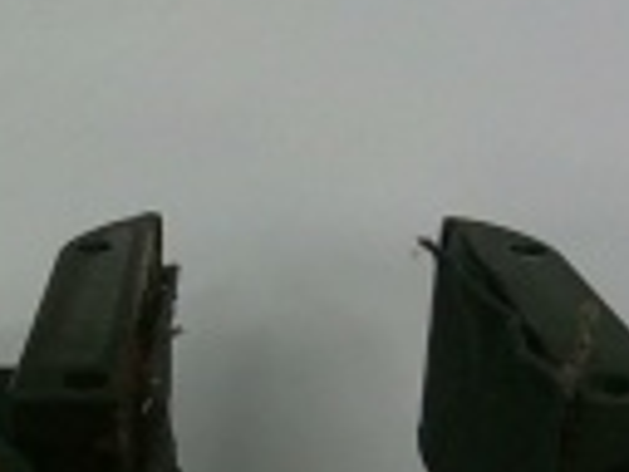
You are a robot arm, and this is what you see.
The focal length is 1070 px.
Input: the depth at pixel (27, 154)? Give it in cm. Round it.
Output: Roughly 18 centimetres.
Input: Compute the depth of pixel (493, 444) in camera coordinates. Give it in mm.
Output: Roughly 89 millimetres.
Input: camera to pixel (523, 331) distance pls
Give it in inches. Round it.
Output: Roughly 3 inches.
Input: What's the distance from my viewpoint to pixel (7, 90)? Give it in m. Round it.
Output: Roughly 0.19 metres.
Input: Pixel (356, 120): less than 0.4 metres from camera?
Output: Yes.
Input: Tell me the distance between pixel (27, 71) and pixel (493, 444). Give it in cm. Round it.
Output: Roughly 13 centimetres.
